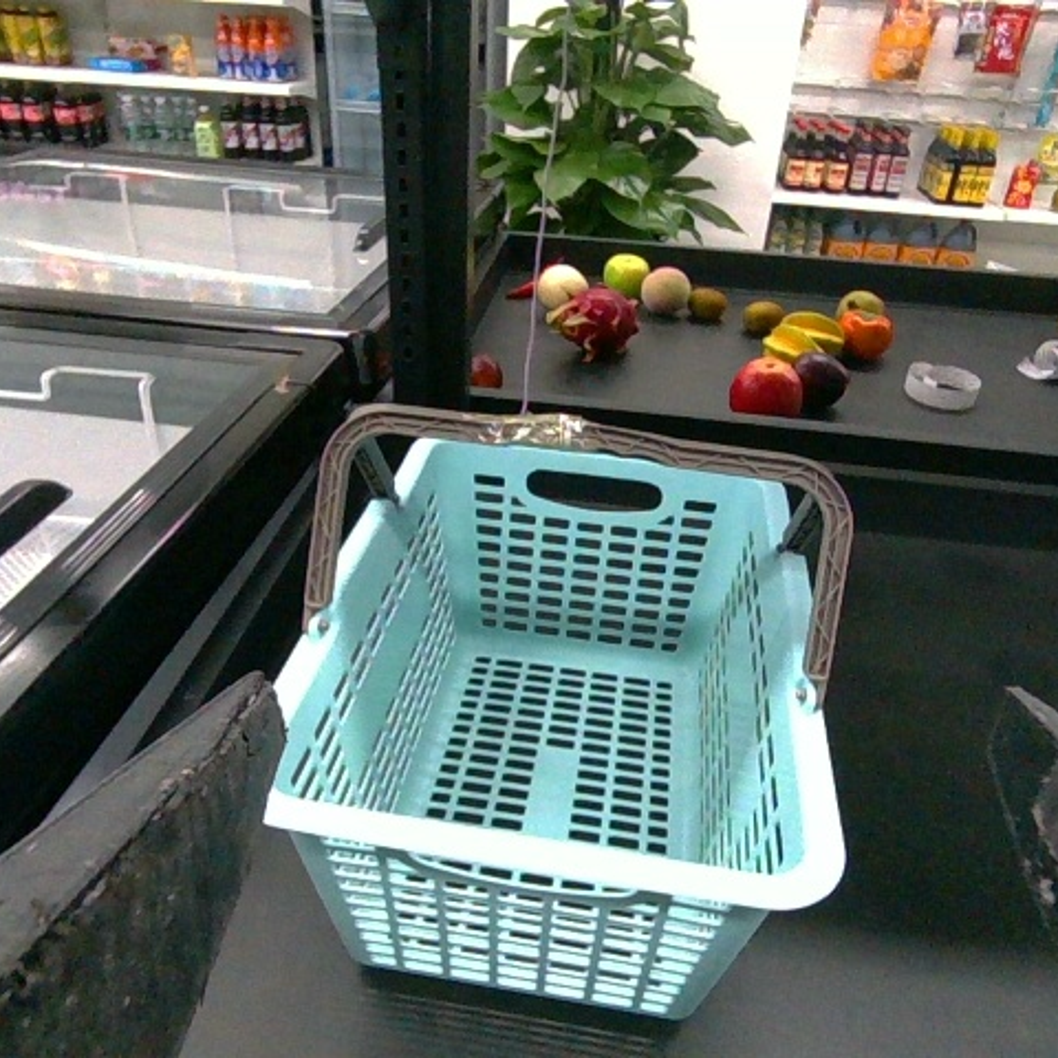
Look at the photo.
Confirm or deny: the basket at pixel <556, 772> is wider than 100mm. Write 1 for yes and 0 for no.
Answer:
1
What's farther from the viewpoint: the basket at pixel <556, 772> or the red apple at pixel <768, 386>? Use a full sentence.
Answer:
Of the pair the basket at pixel <556, 772> and the red apple at pixel <768, 386>, the one farther out is the red apple.
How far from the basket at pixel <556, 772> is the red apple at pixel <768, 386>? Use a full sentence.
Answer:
The red apple at pixel <768, 386> and the basket at pixel <556, 772> are 27.4in apart.
